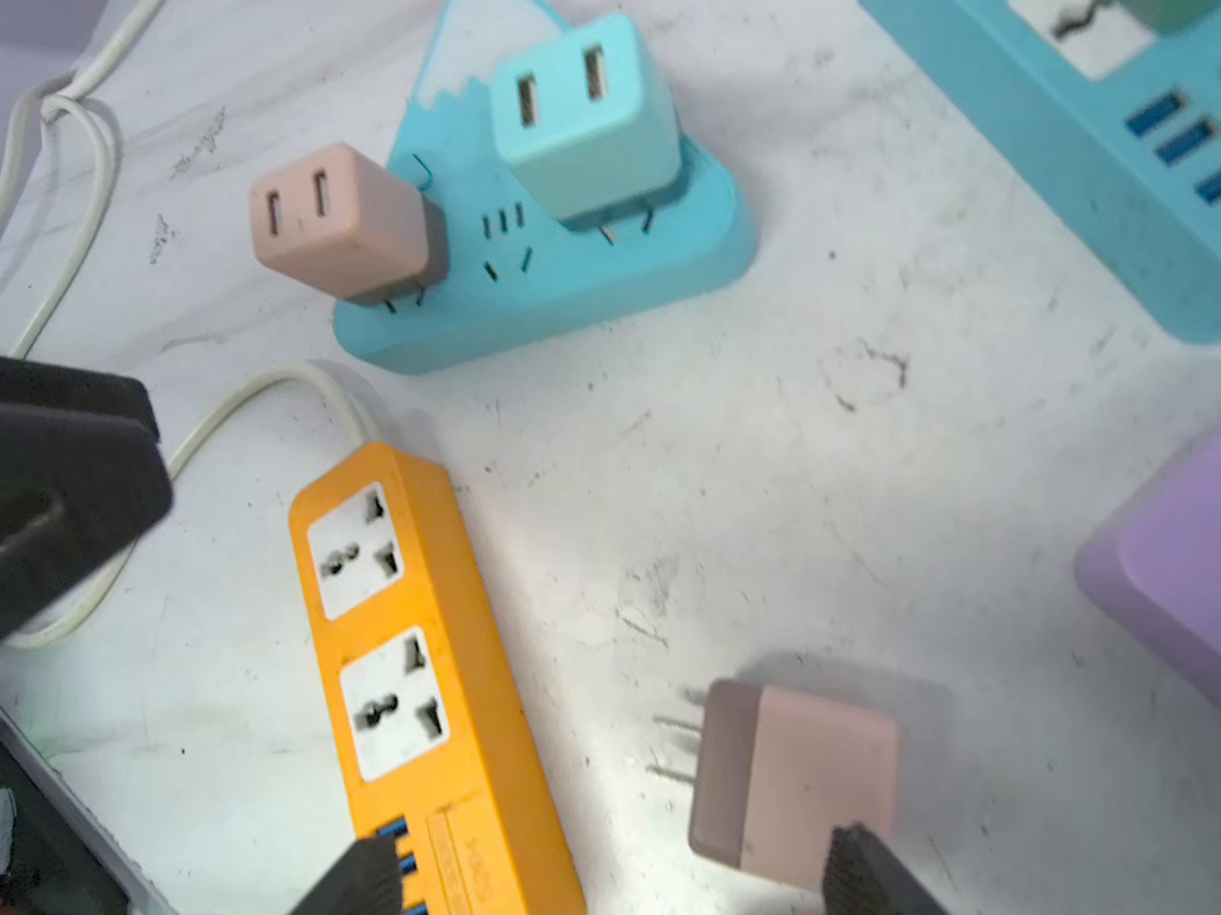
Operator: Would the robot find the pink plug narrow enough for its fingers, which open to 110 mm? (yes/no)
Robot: Yes
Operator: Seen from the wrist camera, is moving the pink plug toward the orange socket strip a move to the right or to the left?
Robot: Left
